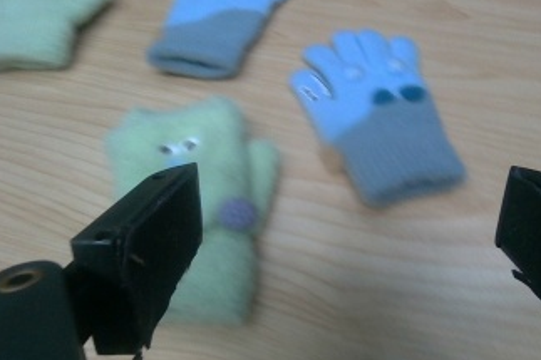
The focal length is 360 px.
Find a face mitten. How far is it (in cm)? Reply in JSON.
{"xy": [364, 96], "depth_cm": 20.8}
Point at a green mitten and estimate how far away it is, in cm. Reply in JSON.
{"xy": [158, 139], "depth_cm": 17.4}
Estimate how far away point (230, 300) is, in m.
0.141
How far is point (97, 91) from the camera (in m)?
0.227
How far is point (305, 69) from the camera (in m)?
0.227
